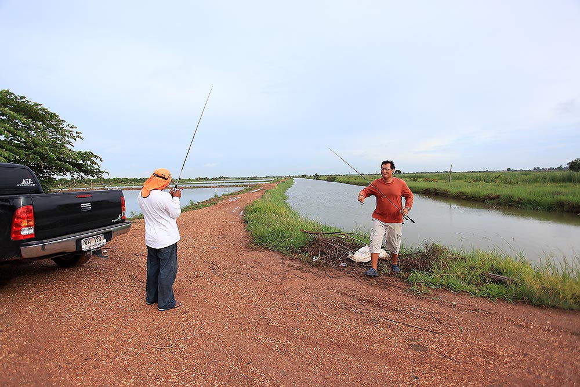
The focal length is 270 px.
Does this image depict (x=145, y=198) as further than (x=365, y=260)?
No

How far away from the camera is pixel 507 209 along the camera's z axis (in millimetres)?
14242

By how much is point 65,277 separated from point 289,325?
12.0 ft

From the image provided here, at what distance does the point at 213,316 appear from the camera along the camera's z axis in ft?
10.1

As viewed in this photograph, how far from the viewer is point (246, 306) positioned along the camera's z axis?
3.35 m

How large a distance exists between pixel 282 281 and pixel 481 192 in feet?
63.2

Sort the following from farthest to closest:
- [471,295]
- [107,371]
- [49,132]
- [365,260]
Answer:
1. [49,132]
2. [365,260]
3. [471,295]
4. [107,371]

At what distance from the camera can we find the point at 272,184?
47.9 m

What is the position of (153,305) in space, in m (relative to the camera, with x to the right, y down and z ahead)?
(-1.70, 1.39, 3.30)

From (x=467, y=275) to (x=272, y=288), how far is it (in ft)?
10.0

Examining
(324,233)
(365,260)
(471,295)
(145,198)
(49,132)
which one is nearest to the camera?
(145,198)

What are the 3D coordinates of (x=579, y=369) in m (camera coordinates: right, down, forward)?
(2.39, 1.46, 2.19)

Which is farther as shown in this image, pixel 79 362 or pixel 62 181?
pixel 62 181

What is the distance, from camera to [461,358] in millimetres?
2381

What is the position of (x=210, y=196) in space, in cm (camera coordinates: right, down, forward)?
(-770, 28, 2561)

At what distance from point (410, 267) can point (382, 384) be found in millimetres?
2914

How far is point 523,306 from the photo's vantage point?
338 cm

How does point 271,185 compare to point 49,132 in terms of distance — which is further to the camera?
point 271,185

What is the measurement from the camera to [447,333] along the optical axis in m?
2.76

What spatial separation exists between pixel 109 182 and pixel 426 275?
2404 inches

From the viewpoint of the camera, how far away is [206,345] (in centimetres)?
251

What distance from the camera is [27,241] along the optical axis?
10.1ft

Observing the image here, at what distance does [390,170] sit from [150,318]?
3.88 meters
